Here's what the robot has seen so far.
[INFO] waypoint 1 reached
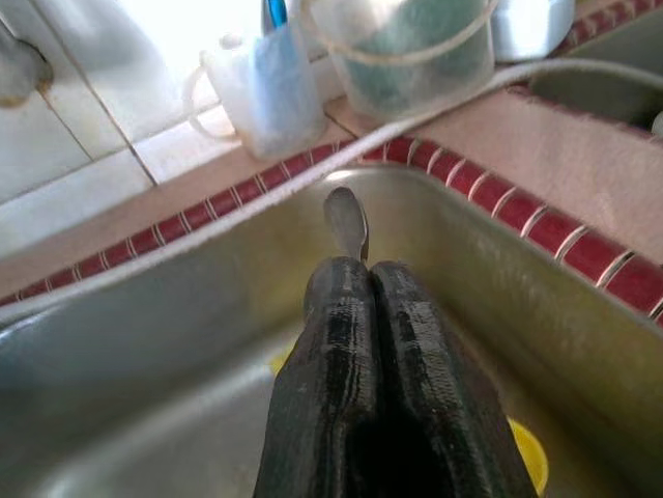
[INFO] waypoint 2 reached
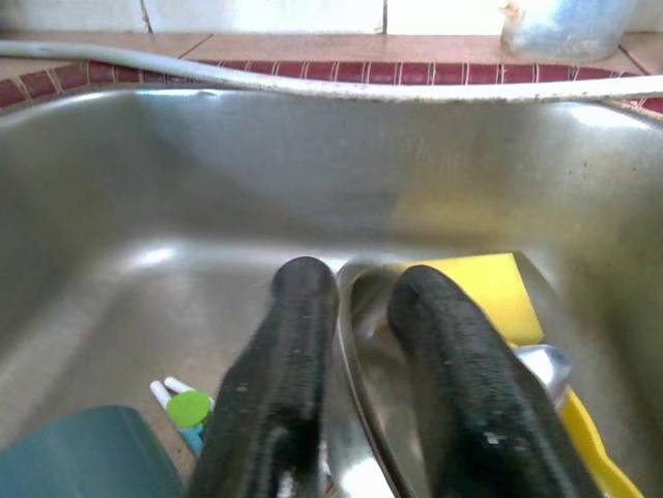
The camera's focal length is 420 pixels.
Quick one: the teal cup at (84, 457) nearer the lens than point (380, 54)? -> Yes
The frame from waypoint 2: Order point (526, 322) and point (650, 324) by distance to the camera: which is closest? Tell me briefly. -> The closer one is point (650, 324).
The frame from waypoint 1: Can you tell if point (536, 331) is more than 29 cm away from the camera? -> No
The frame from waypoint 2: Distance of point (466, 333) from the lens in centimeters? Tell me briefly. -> Around 7.0 cm.
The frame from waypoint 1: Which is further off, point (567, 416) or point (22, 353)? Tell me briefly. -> Point (22, 353) is the farther one.
